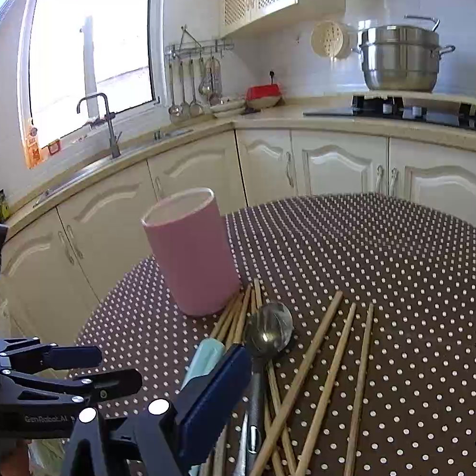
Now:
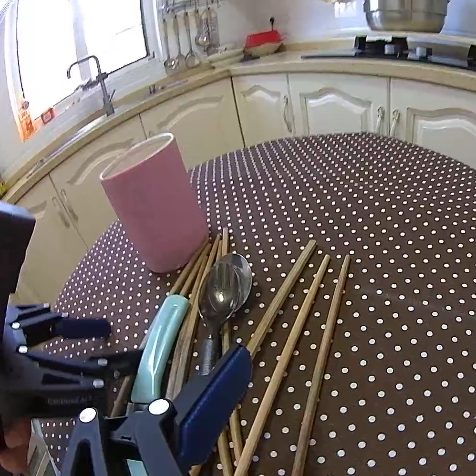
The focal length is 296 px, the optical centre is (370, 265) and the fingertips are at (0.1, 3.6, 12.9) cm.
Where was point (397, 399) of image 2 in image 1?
[425, 415]
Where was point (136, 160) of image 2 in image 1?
[178, 211]
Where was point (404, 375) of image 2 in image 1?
[429, 396]
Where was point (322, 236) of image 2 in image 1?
[346, 288]
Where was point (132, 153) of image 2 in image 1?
[169, 203]
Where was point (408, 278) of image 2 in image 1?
[424, 320]
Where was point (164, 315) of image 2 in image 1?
[204, 353]
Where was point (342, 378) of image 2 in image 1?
[378, 402]
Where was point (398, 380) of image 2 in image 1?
[425, 400]
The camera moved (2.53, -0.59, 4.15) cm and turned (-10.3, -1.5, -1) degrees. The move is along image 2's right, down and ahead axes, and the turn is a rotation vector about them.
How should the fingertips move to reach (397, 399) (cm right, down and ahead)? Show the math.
In image 1: (425, 415)
Lens distortion: too large to triangulate
Depth ≈ 14.9 cm
Right of the camera ≈ 1.5 cm
Down from the camera ≈ 7.3 cm
From the fingertips = (right, down, depth) - fingertips = (1.5, 7.3, 14.9) - (0.1, 3.6, 12.9) = (1.4, 3.7, 2.0) cm
Would the fingertips close on that exact spot? no
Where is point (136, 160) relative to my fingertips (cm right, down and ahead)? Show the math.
In image 1: (178, 211)
Lens distortion: too large to triangulate
Depth ≈ 19.6 cm
Right of the camera ≈ -21.6 cm
Down from the camera ≈ -9.7 cm
From the fingertips = (right, down, depth) - fingertips = (-21.6, -9.7, 19.6) - (0.1, 3.6, 12.9) = (-21.7, -13.3, 6.7) cm
Would the fingertips close on that exact spot? no
